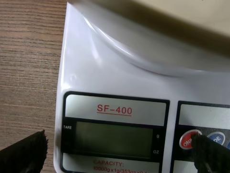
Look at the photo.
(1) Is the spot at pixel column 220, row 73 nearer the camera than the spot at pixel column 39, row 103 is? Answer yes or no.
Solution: yes
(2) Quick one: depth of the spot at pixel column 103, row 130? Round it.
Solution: 10 cm
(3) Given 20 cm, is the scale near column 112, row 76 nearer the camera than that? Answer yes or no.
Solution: yes
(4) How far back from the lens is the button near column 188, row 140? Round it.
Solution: 10 cm
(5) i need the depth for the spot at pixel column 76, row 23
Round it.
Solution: 11 cm
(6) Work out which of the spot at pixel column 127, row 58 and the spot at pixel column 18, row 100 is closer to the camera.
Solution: the spot at pixel column 127, row 58
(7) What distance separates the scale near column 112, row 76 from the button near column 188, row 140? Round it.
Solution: 6 cm
